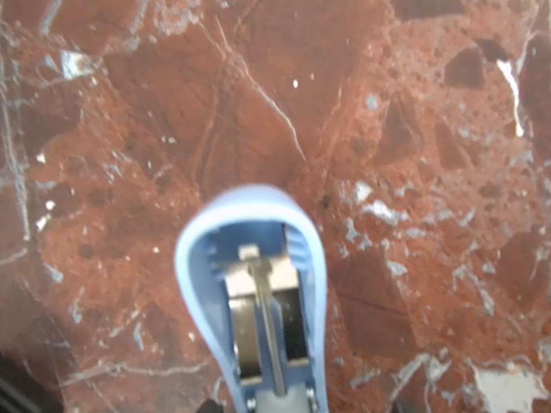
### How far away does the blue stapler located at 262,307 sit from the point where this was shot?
8.8 cm

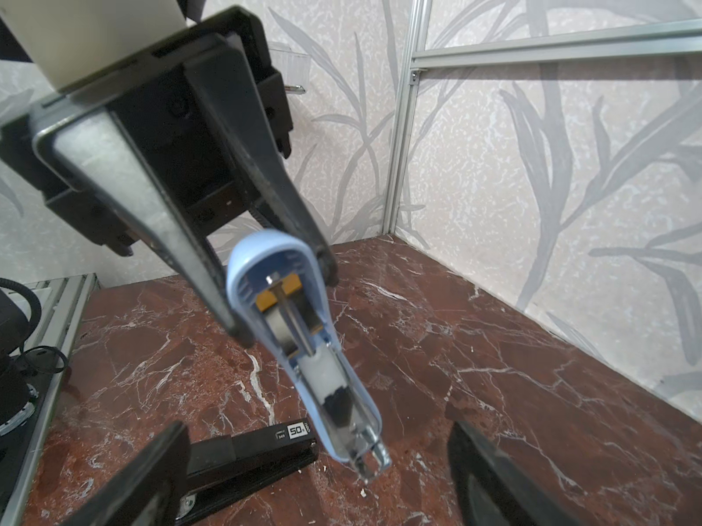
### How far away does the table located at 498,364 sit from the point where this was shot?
46.2 cm

